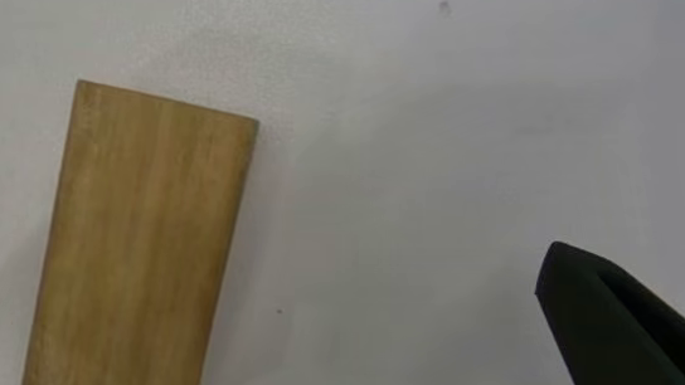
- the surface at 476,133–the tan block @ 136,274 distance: 6.9 centimetres
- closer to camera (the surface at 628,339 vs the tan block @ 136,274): The surface at 628,339
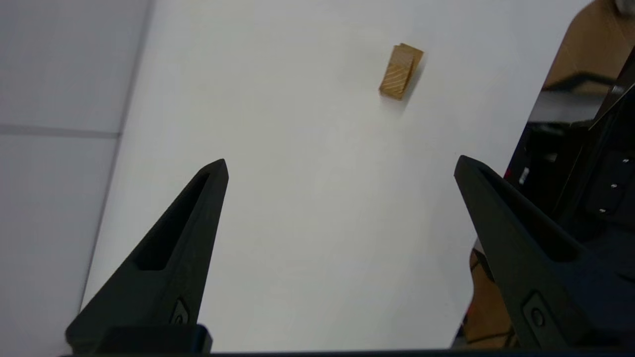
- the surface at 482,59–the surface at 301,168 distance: 27.3 centimetres
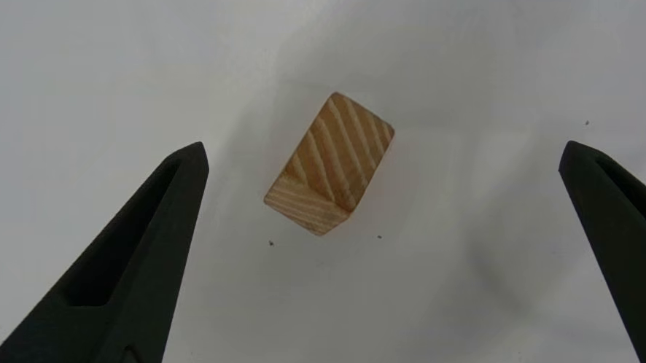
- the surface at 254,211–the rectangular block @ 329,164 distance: 4.1 centimetres
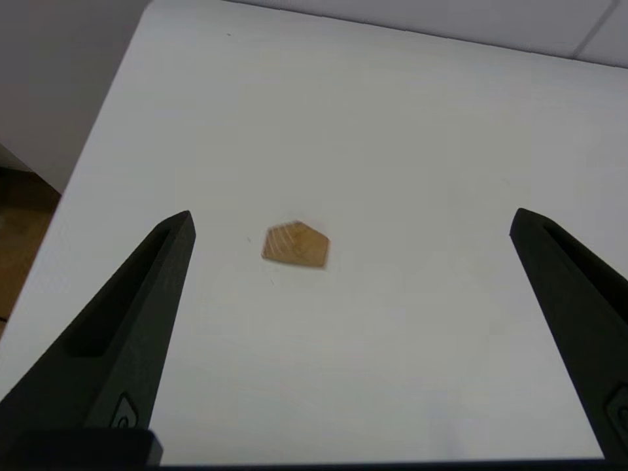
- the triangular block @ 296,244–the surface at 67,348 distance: 22.6 centimetres
